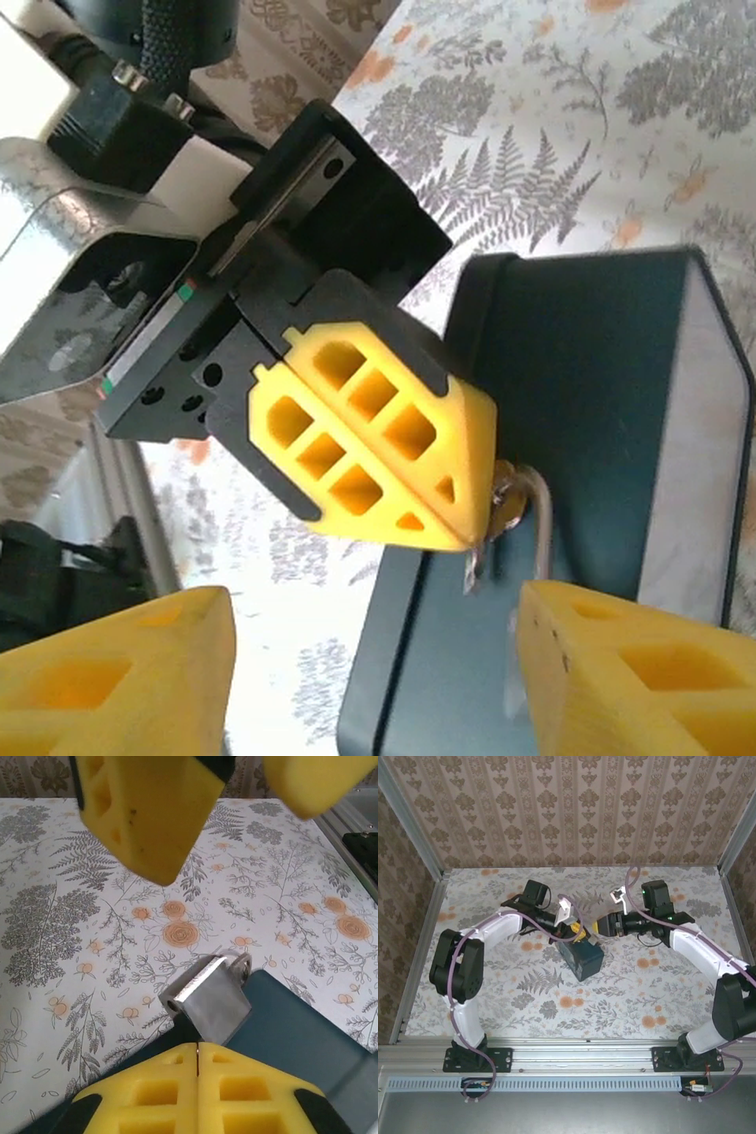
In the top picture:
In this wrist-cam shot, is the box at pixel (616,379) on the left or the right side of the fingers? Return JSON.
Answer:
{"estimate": "right"}
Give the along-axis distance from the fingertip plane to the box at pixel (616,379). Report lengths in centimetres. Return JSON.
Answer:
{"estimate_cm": 8.1}
